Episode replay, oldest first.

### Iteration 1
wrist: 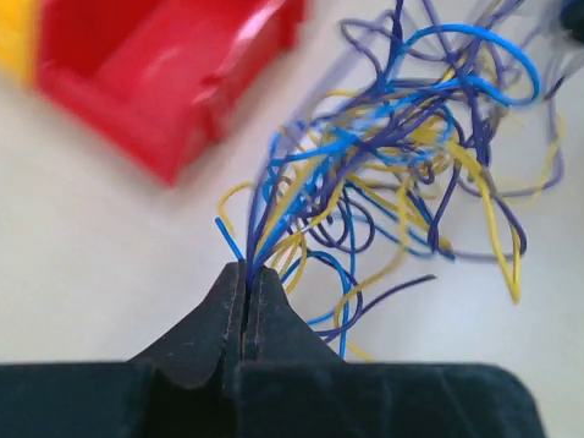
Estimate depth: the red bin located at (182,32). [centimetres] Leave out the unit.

35.5

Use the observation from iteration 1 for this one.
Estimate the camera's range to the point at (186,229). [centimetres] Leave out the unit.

32.1

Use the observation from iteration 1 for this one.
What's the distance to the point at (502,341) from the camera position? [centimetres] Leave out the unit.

30.8


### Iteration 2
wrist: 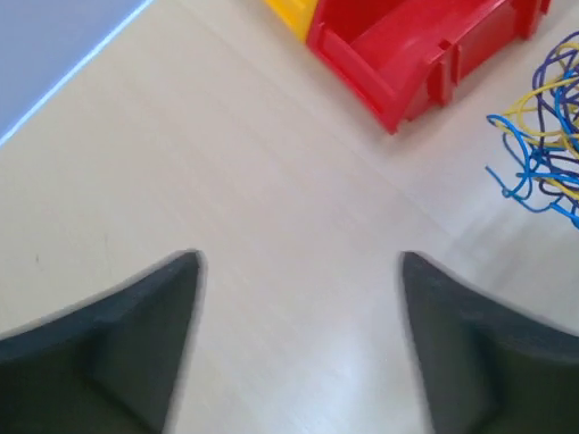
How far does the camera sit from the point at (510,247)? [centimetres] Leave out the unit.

31.5

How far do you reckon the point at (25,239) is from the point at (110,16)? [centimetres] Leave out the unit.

26.0


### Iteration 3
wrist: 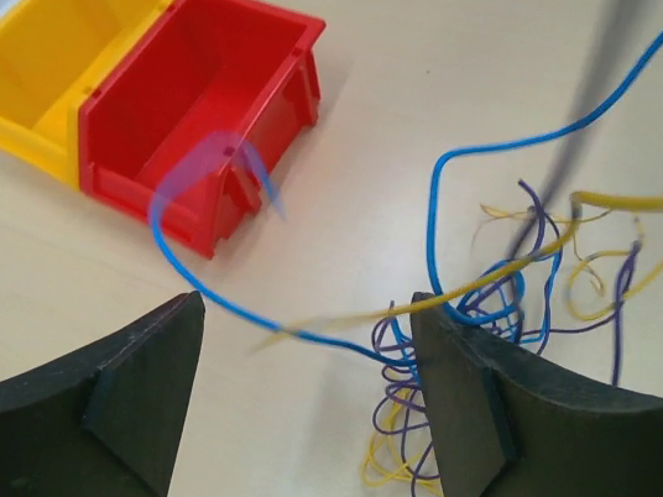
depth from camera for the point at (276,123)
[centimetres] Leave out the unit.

34.8

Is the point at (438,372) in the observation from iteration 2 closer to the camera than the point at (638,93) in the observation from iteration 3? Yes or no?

yes


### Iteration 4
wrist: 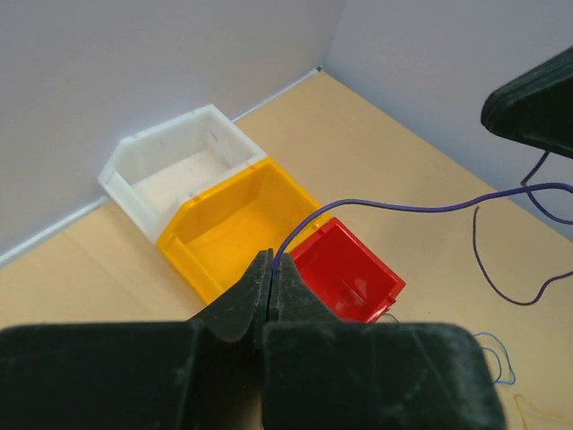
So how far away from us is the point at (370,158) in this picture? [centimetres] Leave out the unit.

64.5

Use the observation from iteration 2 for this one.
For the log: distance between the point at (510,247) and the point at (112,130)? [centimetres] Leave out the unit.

39.4

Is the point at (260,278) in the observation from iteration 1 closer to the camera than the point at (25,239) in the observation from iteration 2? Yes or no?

yes

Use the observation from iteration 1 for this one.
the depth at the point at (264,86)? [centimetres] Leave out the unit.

34.9

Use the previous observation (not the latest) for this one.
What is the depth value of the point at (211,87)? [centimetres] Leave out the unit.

42.1

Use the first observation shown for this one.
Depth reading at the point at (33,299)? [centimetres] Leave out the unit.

30.7

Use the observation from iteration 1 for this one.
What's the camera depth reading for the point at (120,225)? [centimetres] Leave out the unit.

32.1

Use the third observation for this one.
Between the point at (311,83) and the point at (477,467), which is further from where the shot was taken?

point at (311,83)

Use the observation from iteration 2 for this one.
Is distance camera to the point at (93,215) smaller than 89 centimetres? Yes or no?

yes

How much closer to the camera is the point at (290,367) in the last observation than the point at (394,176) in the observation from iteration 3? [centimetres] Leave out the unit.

34.1

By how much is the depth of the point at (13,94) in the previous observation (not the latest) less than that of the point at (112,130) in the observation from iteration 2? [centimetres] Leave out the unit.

7.8

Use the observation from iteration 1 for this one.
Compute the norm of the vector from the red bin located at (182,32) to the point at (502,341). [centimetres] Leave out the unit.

31.0

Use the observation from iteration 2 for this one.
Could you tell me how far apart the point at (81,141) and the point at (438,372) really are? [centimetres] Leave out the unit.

47.7

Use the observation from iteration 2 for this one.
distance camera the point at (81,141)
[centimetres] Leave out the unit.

47.8

